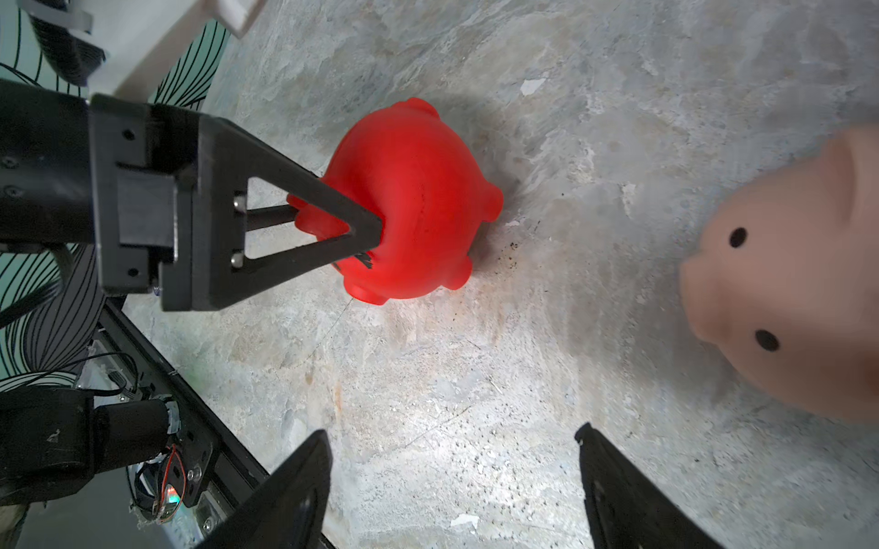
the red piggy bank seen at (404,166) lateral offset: Left 2.5 cm.
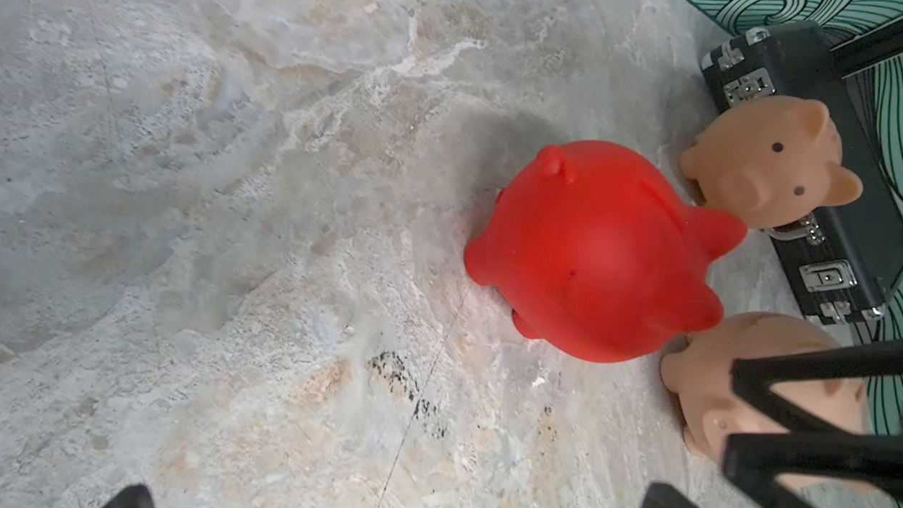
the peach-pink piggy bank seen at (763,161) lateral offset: Right 30.2 cm.
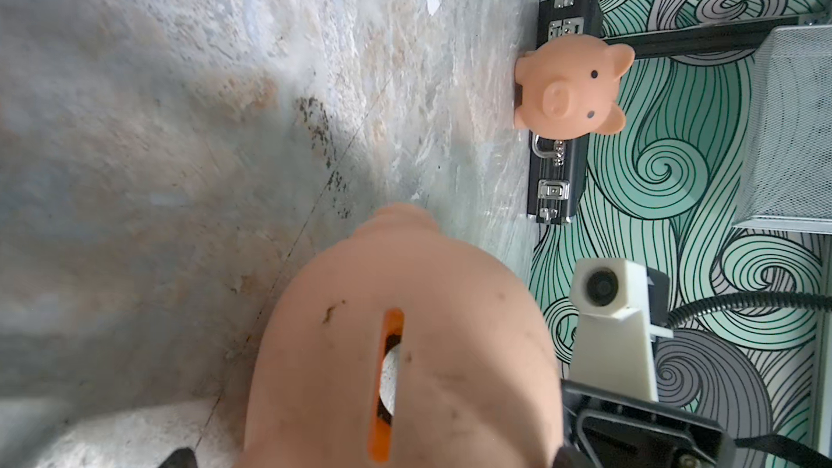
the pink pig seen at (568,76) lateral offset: Right 20.8 cm.
